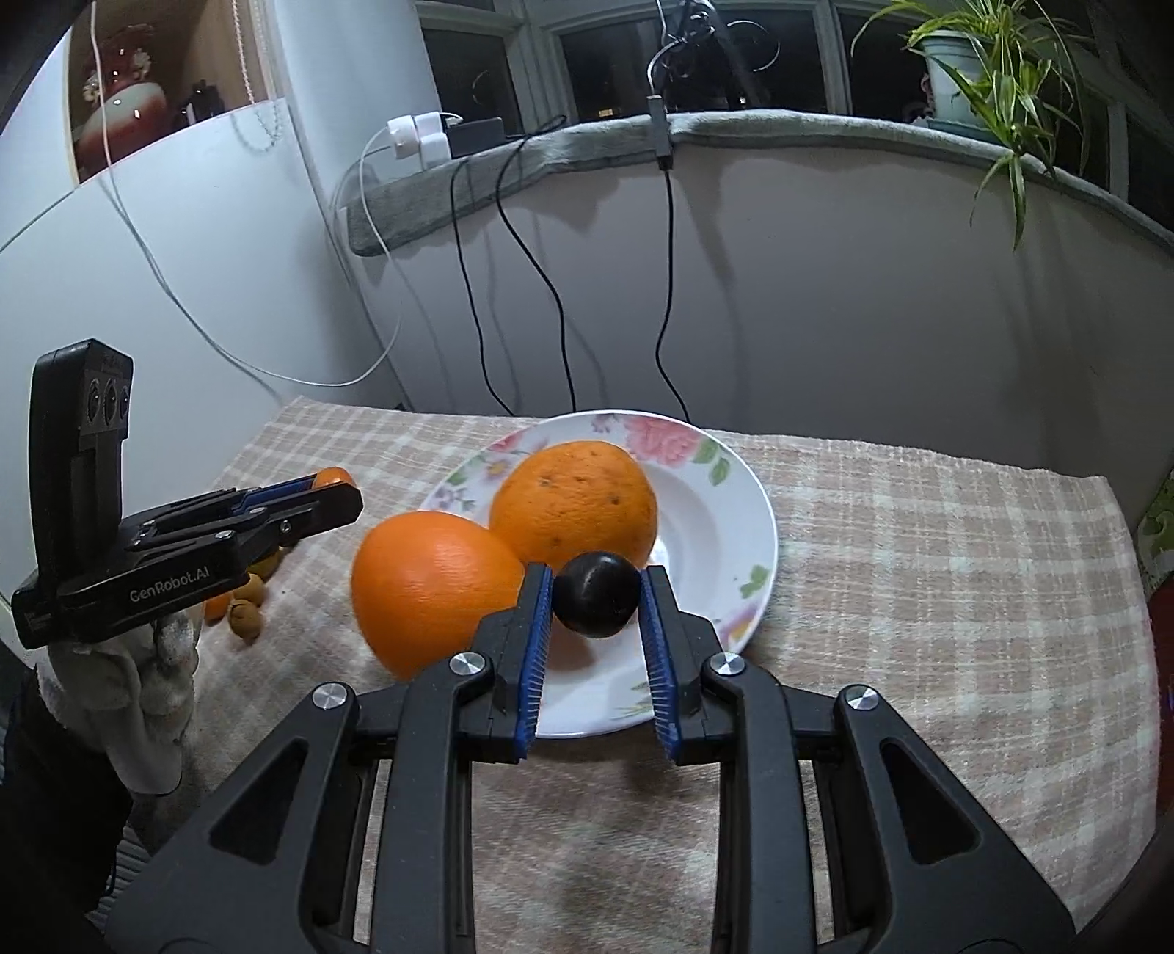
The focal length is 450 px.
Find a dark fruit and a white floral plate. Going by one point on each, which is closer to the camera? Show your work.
Dark fruit: pixel (596, 588), depth ≈ 11.2 cm
White floral plate: pixel (715, 548), depth ≈ 19.5 cm
Compare the depths: 11.2 < 19.5
Closer to the camera: dark fruit
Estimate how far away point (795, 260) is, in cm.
33.7
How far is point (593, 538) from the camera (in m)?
0.168
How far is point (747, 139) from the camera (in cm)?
27.6
